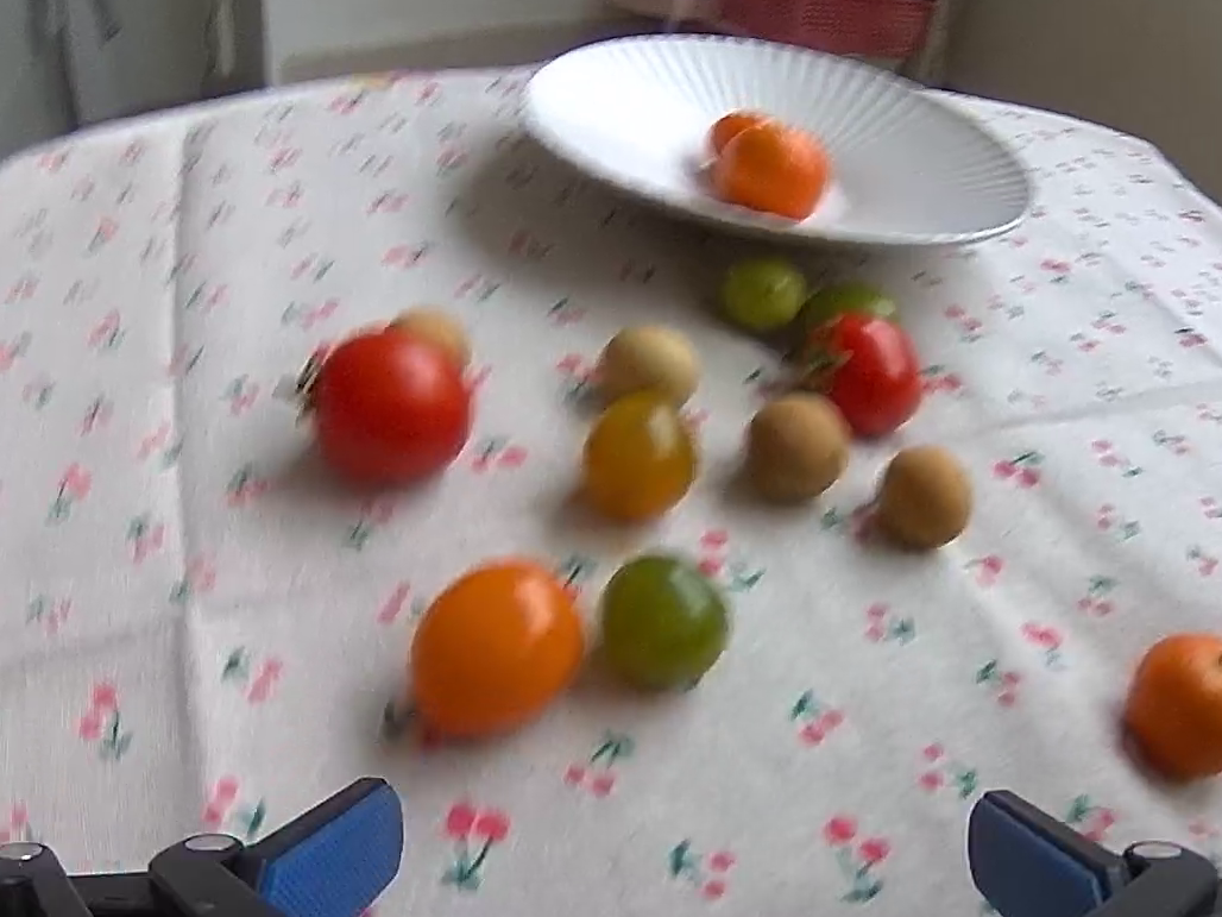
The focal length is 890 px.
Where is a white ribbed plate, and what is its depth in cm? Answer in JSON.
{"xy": [867, 95], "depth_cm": 37.8}
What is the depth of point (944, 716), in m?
0.194
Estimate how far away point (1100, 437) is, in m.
0.277
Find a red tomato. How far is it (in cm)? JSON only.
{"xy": [391, 404], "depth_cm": 19.5}
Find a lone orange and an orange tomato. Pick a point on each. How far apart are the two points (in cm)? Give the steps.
Lone orange: at (1192, 704), depth ≈ 18.2 cm
Orange tomato: at (493, 646), depth ≈ 16.4 cm
Difference across the image ≈ 15.6 cm
Depth difference = 18.2 - 16.4 = 1.8 cm
Total distance = sqrt(difference across the image^2 + depth difference^2) = sqrt(15.6^2 + 1.8^2) = 15.7 cm
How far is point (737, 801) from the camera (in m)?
0.175
